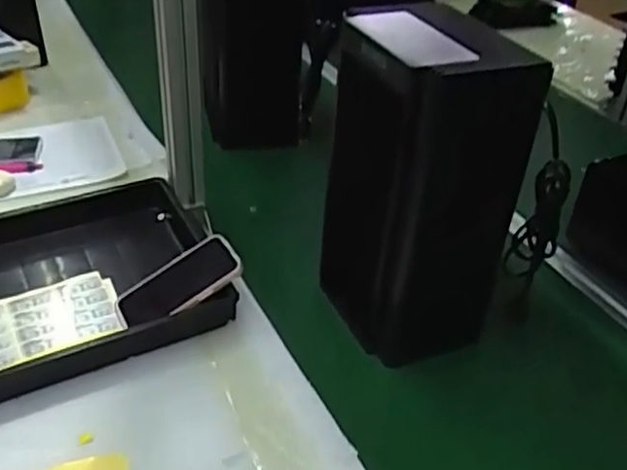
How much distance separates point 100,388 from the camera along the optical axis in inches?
28.78

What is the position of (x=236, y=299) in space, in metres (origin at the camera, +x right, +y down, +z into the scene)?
(-0.089, 0.074, 0.791)

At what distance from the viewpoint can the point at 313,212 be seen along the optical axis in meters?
1.05

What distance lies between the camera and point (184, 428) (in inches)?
27.55

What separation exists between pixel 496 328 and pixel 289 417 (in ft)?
0.89

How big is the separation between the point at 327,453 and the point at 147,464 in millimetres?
178

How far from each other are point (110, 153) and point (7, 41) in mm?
310

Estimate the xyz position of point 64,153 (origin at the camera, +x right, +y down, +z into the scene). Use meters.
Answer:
(-0.400, -0.132, 1.110)

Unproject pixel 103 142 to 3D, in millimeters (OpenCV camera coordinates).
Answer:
(-344, -152, 1131)

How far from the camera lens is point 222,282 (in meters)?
0.79

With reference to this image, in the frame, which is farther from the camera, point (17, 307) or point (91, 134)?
point (91, 134)

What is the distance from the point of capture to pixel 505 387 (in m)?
0.81

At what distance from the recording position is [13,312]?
797 millimetres

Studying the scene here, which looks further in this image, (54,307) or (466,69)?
(54,307)

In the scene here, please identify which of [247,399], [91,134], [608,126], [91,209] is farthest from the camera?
[608,126]

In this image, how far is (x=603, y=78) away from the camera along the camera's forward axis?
144.4 centimetres

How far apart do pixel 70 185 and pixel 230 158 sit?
10.21 inches

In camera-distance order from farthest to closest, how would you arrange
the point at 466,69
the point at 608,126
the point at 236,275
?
1. the point at 608,126
2. the point at 236,275
3. the point at 466,69

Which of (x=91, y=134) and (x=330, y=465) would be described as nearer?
(x=330, y=465)

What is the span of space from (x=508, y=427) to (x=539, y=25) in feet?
3.91

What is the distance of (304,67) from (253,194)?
24.0 cm

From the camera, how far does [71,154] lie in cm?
111.0

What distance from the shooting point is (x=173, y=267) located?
2.714ft
